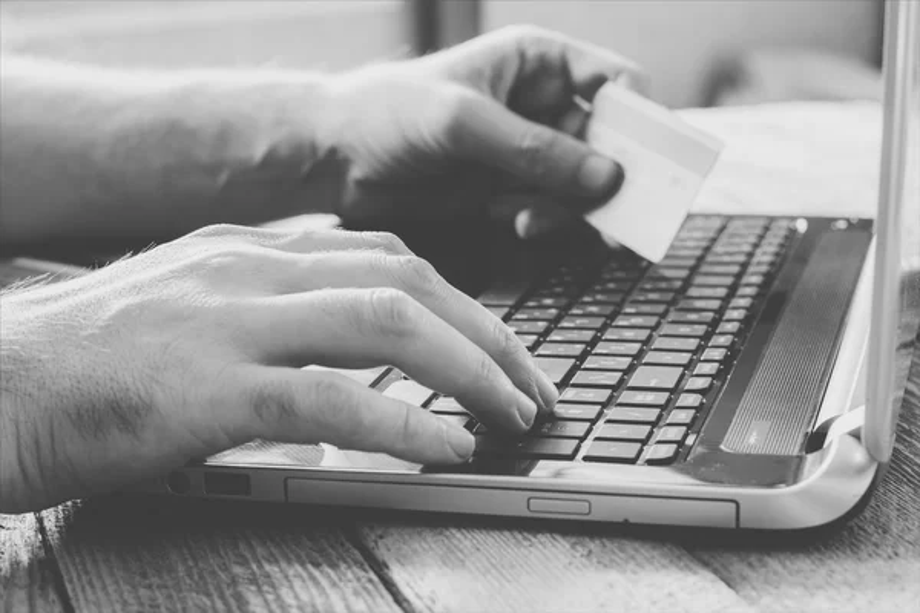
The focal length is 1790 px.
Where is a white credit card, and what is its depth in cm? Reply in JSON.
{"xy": [647, 169], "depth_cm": 83.3}
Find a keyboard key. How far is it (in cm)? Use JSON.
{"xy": [560, 429], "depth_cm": 59.9}
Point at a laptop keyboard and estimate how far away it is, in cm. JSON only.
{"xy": [632, 342], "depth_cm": 68.6}
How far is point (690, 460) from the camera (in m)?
0.57
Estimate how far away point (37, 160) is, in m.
0.95
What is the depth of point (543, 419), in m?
0.61
